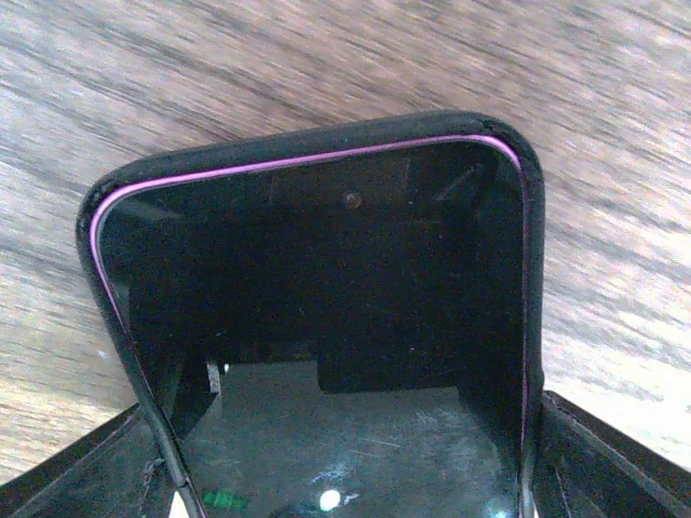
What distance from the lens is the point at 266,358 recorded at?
0.08m

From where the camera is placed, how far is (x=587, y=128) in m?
0.08

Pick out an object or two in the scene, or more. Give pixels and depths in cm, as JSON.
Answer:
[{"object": "phone", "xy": [324, 313], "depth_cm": 7.5}]

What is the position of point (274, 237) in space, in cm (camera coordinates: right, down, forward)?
(-1.2, -0.4, 7.0)

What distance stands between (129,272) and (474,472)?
0.08m

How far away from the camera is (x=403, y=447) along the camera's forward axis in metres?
0.09

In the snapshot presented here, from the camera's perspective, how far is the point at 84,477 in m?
0.06

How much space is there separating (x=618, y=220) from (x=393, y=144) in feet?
0.17

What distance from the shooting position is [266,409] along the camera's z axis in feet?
0.27

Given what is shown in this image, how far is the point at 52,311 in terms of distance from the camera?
0.292 feet

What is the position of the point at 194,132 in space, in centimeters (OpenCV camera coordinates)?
(-2.8, -2.4, 7.6)

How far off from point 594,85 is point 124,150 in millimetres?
86

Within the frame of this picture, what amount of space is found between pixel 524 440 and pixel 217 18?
9.7cm

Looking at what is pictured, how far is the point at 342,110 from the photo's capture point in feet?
0.25

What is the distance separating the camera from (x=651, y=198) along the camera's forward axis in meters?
0.08

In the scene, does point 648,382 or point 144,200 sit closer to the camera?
point 144,200

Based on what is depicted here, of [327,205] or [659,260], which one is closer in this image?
[327,205]
